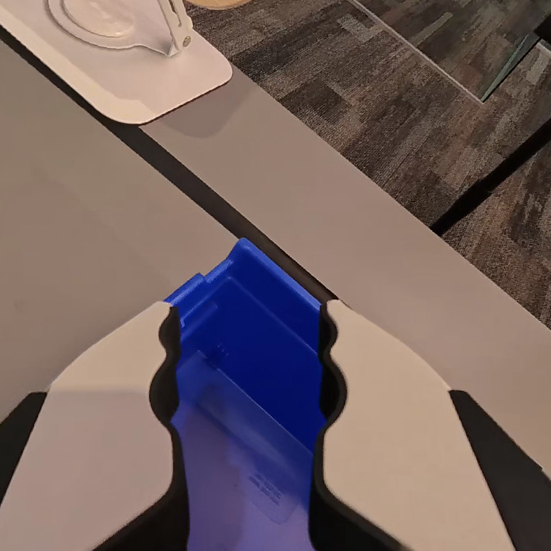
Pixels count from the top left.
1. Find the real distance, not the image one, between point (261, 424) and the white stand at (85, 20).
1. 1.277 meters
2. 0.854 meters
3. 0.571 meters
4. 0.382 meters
4
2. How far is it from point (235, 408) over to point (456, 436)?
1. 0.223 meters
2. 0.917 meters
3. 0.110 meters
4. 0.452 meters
1
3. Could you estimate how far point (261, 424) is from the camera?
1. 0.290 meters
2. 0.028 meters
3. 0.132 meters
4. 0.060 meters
1
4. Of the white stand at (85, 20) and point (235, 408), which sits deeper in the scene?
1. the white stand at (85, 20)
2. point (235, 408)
1
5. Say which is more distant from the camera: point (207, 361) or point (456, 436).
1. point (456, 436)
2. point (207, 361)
2
